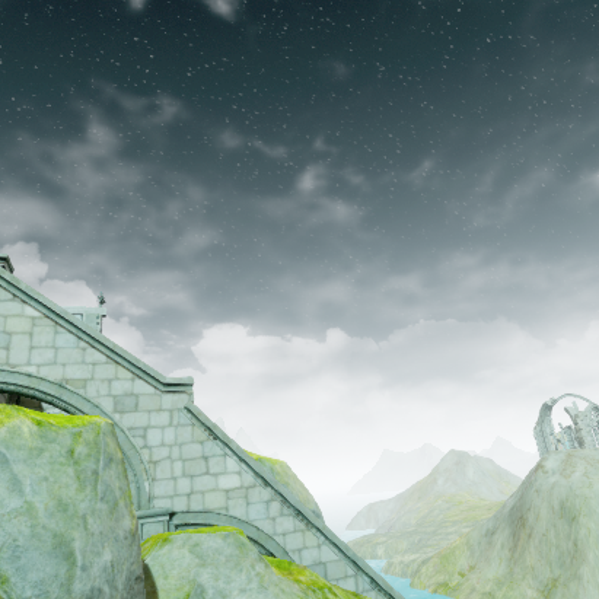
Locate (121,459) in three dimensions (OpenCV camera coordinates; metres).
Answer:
(-2.23, 2.05, 5.95)

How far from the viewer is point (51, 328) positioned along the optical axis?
36.1 feet

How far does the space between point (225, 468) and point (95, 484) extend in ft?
20.2

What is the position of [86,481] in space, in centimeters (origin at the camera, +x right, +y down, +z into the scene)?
(-230, 200, 512)

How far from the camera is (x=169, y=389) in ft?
36.9

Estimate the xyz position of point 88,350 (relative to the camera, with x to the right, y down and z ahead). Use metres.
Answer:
(-4.88, 1.22, 11.06)

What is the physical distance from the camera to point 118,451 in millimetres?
5969

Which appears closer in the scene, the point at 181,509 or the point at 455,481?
the point at 181,509

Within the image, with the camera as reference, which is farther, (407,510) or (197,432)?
(407,510)

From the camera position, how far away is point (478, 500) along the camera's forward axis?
7049 centimetres

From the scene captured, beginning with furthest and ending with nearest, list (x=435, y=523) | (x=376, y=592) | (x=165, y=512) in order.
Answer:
1. (x=435, y=523)
2. (x=376, y=592)
3. (x=165, y=512)

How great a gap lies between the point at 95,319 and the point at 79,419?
1814 centimetres

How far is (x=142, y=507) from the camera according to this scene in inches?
399

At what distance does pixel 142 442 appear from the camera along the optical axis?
10650 mm

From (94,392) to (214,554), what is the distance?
15.3ft

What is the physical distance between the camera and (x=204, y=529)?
9.13 m

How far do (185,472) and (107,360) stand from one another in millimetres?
3191

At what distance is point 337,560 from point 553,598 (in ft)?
78.0

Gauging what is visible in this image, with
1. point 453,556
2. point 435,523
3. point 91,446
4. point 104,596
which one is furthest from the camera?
point 435,523

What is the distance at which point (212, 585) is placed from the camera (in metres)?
7.95

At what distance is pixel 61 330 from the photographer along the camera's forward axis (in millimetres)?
11052

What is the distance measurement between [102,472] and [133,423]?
223 inches

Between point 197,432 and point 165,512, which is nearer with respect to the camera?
point 165,512
